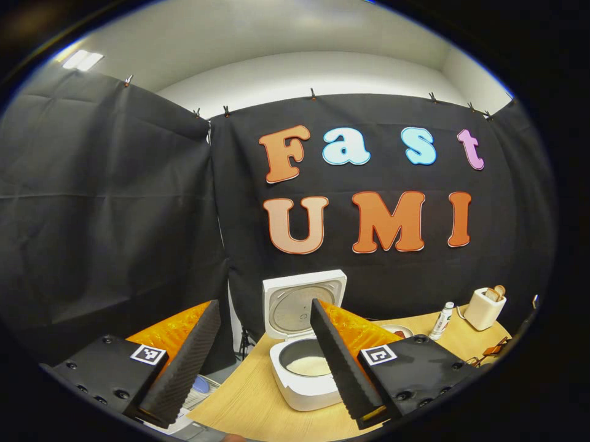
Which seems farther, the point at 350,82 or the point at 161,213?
the point at 350,82

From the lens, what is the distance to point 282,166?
980 mm

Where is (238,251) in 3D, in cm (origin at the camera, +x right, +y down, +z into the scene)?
(-31.6, 19.8, 106.9)

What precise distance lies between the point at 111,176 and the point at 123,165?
79mm

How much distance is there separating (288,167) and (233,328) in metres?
1.185

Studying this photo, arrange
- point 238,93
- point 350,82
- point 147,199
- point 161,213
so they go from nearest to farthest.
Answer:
point 147,199, point 161,213, point 350,82, point 238,93

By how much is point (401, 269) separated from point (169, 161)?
1251 millimetres

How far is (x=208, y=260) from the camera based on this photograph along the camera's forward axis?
948 millimetres

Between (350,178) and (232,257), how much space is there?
80.2 cm

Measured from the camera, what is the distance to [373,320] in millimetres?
853

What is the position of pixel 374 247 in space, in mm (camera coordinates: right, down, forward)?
(379, 137, 866)

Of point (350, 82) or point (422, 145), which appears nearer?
point (422, 145)

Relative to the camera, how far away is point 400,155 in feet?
2.709

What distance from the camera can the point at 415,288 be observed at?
2.646ft

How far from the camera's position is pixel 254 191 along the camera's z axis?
1.047 metres

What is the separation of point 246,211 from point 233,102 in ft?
2.869

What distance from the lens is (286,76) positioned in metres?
1.000

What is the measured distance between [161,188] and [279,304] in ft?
2.335

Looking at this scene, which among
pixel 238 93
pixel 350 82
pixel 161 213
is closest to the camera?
pixel 161 213

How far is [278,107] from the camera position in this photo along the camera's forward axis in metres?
0.989

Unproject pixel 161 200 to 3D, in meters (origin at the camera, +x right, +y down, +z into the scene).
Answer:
(-0.561, -0.101, 0.686)

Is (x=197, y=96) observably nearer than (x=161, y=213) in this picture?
No

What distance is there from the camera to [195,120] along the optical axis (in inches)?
36.72
